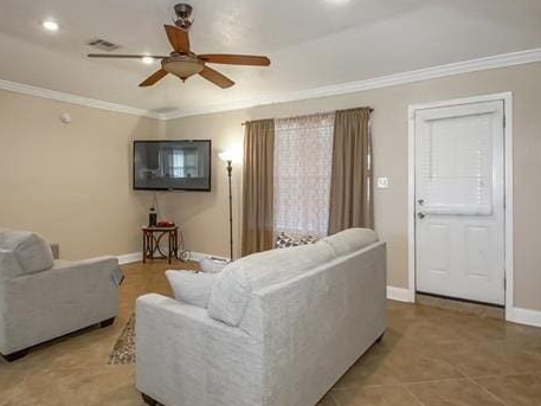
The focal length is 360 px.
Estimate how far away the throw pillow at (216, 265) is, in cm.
225.0
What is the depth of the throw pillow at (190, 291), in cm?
203.1
